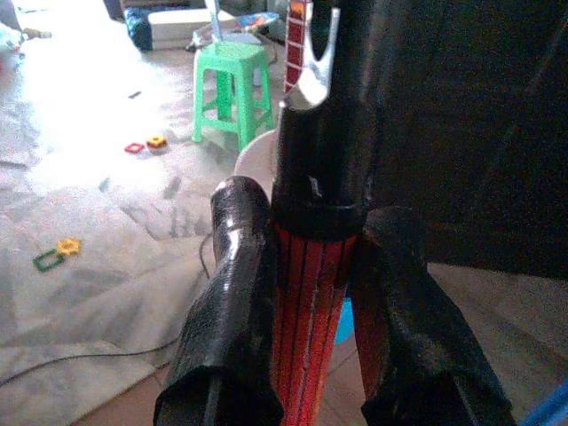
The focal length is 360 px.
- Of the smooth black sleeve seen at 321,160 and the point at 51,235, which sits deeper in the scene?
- the point at 51,235
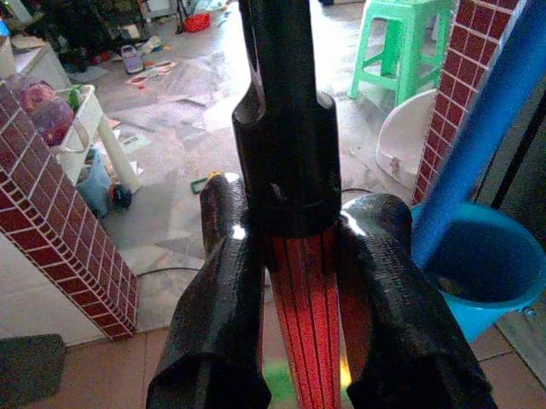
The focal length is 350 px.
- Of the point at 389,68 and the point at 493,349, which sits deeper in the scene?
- the point at 389,68
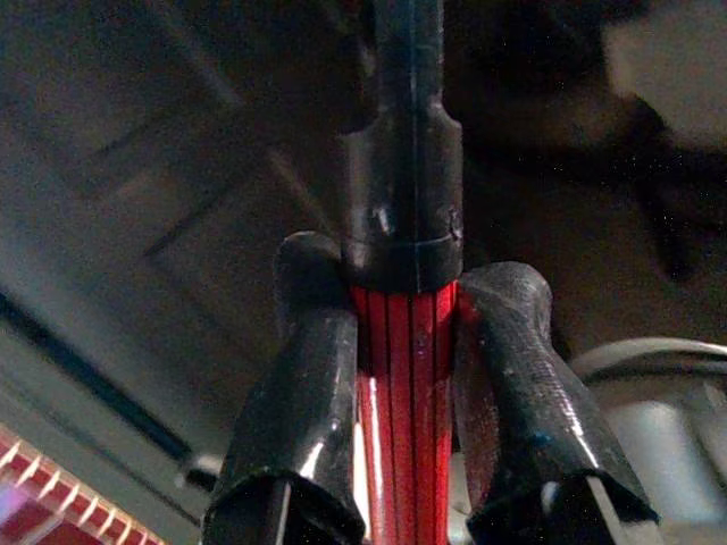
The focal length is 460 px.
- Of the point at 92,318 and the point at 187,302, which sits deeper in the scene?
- the point at 187,302
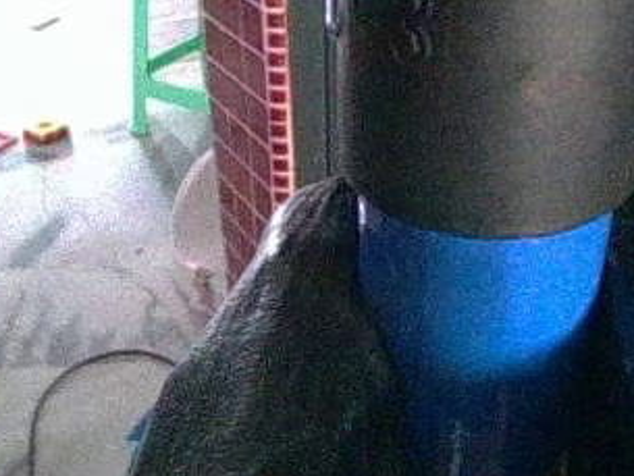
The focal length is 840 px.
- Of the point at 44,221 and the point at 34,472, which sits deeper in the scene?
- the point at 44,221
